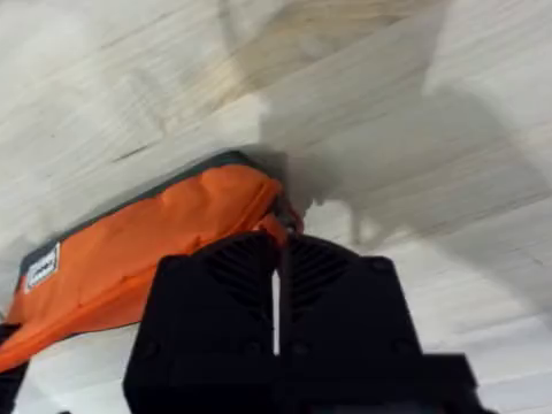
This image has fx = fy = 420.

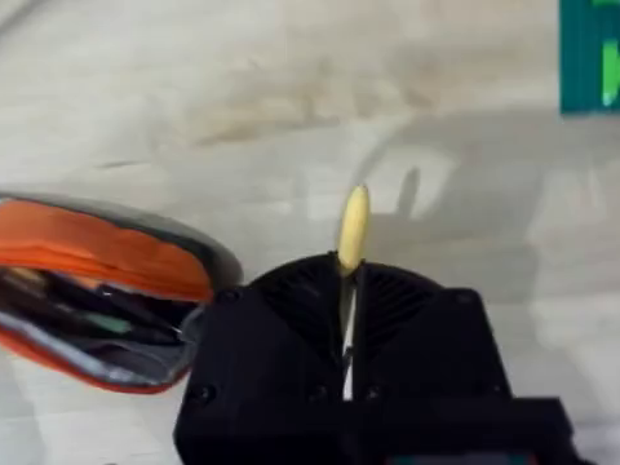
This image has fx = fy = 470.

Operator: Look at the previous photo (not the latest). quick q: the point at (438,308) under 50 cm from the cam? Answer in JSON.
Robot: {"estimate": true}
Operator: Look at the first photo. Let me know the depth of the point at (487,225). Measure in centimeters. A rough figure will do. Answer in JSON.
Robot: {"estimate_cm": 28}
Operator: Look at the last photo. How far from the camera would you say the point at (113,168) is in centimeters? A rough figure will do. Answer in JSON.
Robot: {"estimate_cm": 36}
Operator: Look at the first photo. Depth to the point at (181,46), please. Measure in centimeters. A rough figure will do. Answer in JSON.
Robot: {"estimate_cm": 26}
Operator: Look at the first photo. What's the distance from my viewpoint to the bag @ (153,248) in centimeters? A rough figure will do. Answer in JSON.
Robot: {"estimate_cm": 24}
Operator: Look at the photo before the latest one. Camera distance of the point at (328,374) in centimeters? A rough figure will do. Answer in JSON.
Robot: {"estimate_cm": 10}
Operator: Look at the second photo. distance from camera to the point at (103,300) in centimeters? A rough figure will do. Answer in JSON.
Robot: {"estimate_cm": 33}
